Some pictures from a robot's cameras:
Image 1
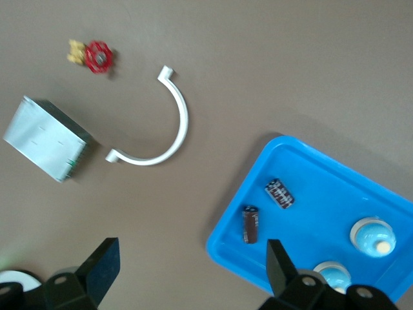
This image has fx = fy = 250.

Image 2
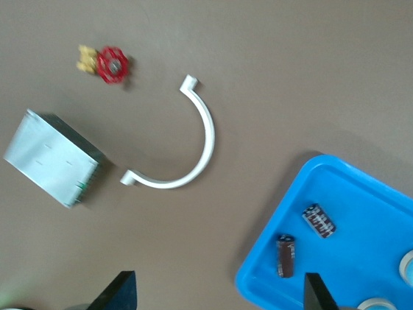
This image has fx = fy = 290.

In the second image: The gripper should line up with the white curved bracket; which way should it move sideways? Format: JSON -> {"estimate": "left"}
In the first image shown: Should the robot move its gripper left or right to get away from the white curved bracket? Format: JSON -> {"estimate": "right"}
